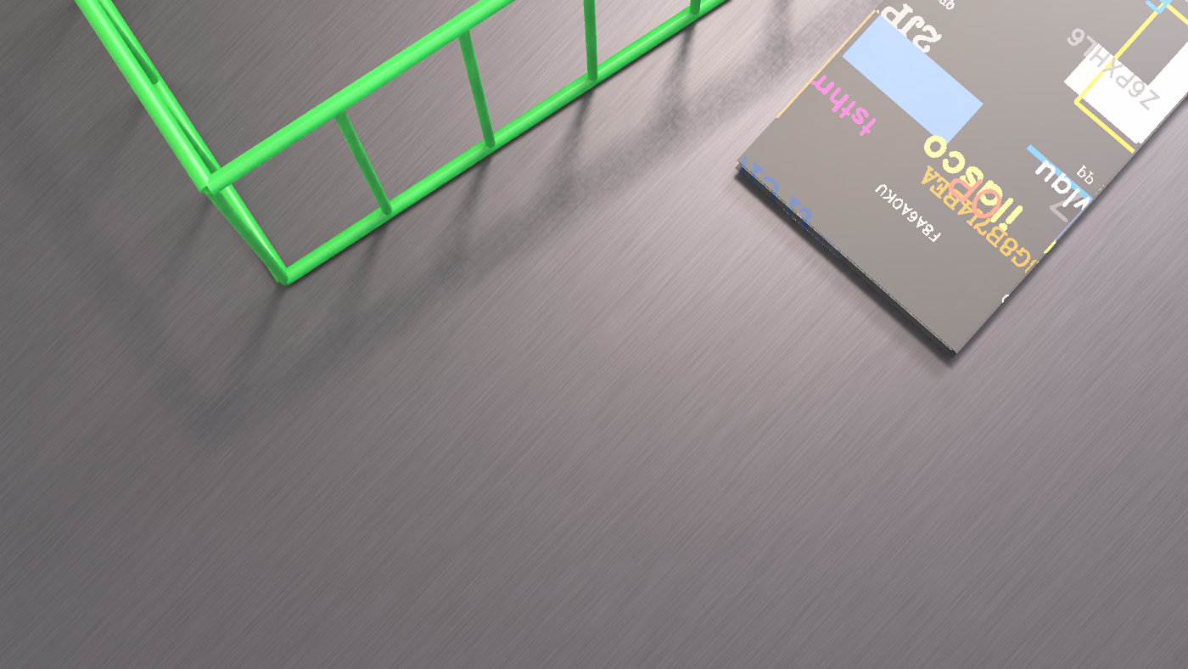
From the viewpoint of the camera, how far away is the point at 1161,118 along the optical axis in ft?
3.32

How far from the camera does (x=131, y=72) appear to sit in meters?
0.83

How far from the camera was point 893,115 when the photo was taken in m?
1.01

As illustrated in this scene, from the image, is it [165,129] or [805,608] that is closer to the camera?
[165,129]

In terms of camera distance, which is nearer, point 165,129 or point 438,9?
point 165,129

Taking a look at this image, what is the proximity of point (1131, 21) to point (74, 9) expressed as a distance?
0.44 metres

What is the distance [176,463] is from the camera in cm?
101.0

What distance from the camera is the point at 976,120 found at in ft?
3.32

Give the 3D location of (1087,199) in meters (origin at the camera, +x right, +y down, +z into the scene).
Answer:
(0.202, -0.056, 1.006)

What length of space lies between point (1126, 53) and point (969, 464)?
18.2 cm

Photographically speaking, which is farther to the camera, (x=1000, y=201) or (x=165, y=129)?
(x=1000, y=201)

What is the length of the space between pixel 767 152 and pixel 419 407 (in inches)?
7.00

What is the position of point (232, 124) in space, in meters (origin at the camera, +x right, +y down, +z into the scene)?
(-0.152, -0.088, 1.030)

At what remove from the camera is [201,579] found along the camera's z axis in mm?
1004

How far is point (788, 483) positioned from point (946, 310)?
0.314 ft

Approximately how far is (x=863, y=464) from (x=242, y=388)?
258 mm

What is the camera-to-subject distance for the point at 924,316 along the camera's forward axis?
100.0cm

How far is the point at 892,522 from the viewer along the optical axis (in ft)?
3.29

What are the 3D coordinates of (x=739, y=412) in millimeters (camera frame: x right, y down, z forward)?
(60, 32, 1011)

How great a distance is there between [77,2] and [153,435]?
0.764 feet

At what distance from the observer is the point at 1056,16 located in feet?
3.34
